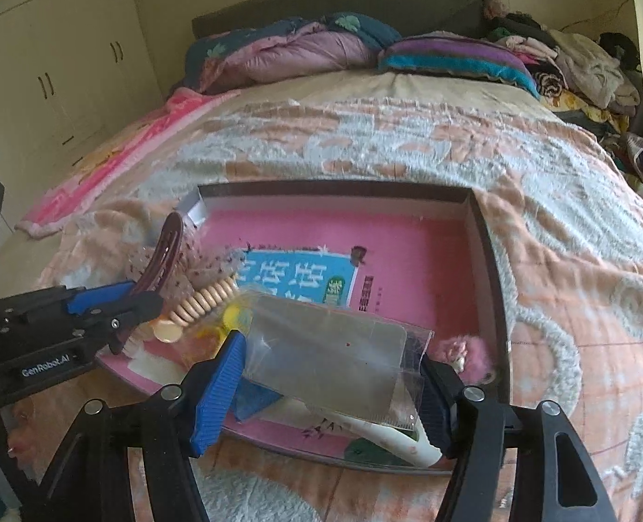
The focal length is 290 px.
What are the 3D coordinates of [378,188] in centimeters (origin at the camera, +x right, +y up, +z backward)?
(5.3, 6.7, -25.7)

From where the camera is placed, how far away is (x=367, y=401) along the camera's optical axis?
9.7cm

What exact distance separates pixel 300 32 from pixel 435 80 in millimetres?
661

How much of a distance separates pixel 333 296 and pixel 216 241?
147mm

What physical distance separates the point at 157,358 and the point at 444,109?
0.63 m

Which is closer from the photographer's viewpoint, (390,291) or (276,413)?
(276,413)

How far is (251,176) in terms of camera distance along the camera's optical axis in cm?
37.3

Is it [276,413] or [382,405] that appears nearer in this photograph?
[382,405]

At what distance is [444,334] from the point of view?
17.2cm

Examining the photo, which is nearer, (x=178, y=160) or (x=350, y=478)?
(x=350, y=478)

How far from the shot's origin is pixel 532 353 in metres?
0.14

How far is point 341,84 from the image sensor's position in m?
0.79

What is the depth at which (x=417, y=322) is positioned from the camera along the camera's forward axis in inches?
7.18

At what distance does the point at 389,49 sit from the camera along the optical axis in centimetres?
84.8

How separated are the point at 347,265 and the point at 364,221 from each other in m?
0.06

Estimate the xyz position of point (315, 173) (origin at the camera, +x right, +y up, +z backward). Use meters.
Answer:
(-0.008, 0.108, -0.343)

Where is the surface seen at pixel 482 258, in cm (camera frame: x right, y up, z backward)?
(11.9, 0.2, -18.9)

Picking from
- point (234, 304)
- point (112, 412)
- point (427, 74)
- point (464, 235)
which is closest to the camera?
point (112, 412)

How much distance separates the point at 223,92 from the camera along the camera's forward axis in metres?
1.10

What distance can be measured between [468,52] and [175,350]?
3.832 ft

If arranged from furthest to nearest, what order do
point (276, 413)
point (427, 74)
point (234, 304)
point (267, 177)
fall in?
point (427, 74)
point (267, 177)
point (234, 304)
point (276, 413)

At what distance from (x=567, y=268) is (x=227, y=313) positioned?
0.28 m

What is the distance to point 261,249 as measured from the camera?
10.19 inches
